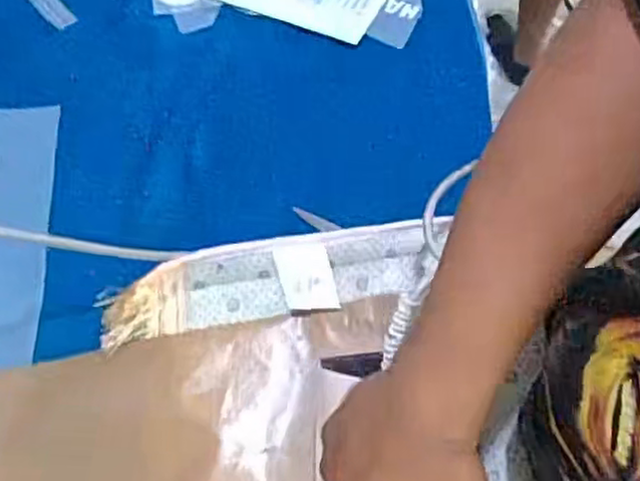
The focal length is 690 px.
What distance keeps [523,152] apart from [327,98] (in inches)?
17.31

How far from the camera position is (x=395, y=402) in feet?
1.183

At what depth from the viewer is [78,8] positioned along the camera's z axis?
2.493 feet

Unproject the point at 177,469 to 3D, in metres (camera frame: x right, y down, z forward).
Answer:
(-0.110, 0.180, 0.579)

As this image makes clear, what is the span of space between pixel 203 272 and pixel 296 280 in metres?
0.075

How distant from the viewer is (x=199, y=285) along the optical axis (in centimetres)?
57.7

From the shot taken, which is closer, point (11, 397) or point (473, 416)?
point (473, 416)

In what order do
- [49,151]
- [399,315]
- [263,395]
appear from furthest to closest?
[49,151] → [263,395] → [399,315]

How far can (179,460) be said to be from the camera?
0.580 meters

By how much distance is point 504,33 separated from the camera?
1731 millimetres

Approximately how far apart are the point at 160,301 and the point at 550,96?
1.192ft

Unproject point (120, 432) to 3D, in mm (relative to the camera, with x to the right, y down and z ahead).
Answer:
(-155, 151, 586)

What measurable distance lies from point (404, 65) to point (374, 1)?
7.7cm

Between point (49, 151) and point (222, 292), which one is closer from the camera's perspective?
point (222, 292)

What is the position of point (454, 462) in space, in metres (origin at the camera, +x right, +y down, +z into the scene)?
(0.069, 0.111, 0.351)

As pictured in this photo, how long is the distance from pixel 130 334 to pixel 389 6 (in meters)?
0.420

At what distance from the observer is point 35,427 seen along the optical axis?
0.582 metres

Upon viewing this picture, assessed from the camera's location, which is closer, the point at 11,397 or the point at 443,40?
the point at 11,397

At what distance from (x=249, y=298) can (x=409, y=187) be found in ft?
0.931

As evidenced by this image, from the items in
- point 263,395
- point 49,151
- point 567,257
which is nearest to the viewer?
point 567,257

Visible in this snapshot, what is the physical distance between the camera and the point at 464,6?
0.756 m

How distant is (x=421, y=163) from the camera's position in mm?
769

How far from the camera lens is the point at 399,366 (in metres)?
0.365
